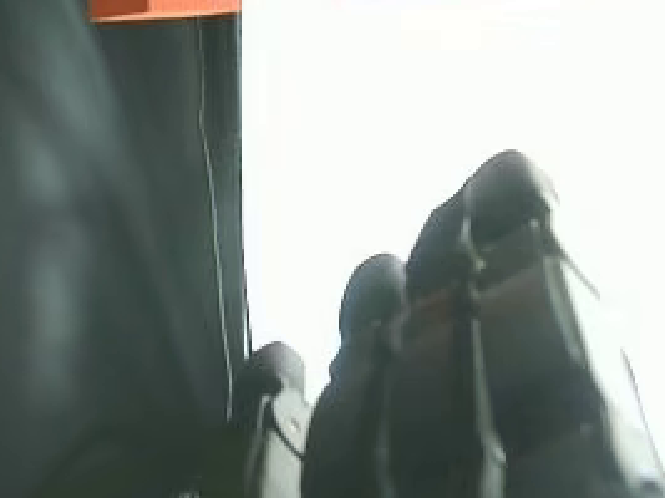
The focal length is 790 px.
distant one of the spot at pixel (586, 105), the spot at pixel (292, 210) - The spot at pixel (292, 210)
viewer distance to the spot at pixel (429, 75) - 46 cm
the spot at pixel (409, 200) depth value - 49 cm
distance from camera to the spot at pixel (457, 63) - 45 cm
